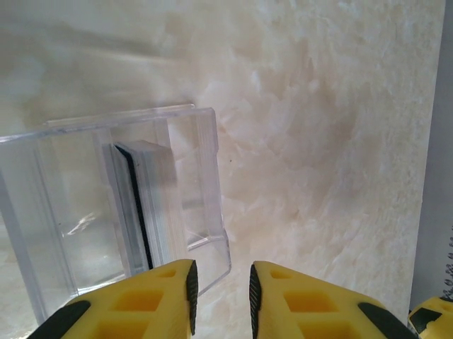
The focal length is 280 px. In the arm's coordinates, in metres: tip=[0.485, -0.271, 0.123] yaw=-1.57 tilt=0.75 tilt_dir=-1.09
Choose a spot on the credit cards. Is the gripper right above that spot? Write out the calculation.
Credit cards: pixel (144, 205)
Where the gripper would land: (117, 209)
Offset right in the image ~ 0.015 m
Offset up in the image ~ 0.001 m
Image right, in the arm's axes = (cos(yaw), sin(yaw)) = (cos(-1.57), sin(-1.57)) = (0.001, -1.000)
Image up, in the arm's axes = (-sin(yaw), cos(yaw)) = (1.000, 0.001)
Move = offset right * image right + offset up * image up = 0.015 * (0.001, -1.000) + 0.001 * (1.000, 0.001) = (0.001, -0.015) m
Goal = tip + move = (0.485, -0.271) + (0.001, -0.015) = (0.486, -0.286) m
Distance to move = sqrt(0.001**2 + (-0.015)**2) = 0.015 m
Lined up (within 0.02 m)? 0.015 < 0.02, so yes
